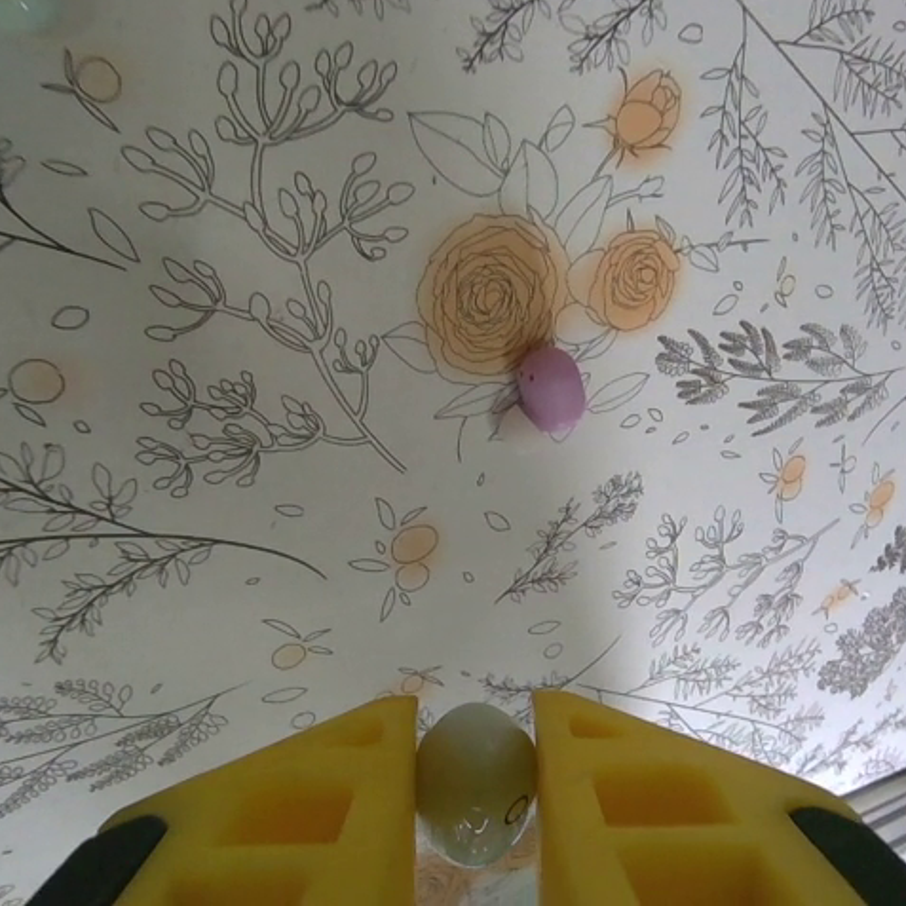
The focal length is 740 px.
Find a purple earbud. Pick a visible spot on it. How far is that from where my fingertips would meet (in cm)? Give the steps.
Where the fingertips would meet: at (474, 732), depth ≈ 9.3 cm
Purple earbud: at (549, 388), depth ≈ 17.7 cm
Ahead = object depth - fingertip depth = 17.7 - 9.3 = 8.4 cm
Right of the fingertips ≈ 1.9 cm
Down from the fingertips ≈ -5.0 cm
Straight-line distance = √(ahead² + right² + down²) = √(8.4² + 1.9² + (-5.0)²) = 10.0 cm
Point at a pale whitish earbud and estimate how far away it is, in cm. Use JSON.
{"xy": [475, 783], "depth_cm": 8.7}
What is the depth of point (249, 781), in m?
0.070
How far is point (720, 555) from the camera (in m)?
0.252
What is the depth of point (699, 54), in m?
0.174
